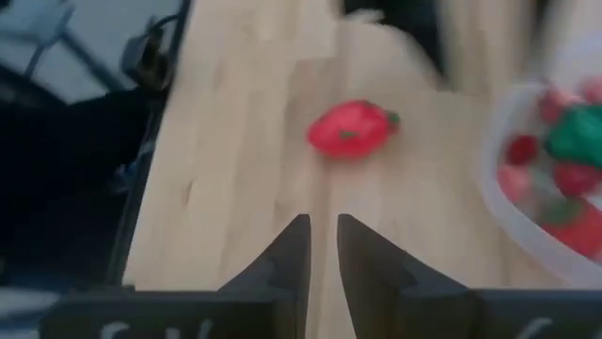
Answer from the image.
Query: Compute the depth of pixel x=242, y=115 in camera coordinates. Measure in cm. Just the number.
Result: 32.7
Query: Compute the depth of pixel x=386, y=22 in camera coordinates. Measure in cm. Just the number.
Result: 22.1
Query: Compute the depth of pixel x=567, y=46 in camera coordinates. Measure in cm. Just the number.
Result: 26.3
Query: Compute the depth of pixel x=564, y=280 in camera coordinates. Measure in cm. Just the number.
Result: 21.0
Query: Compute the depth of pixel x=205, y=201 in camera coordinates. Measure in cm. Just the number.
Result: 30.4
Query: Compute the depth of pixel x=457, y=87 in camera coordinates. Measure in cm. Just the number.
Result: 27.6
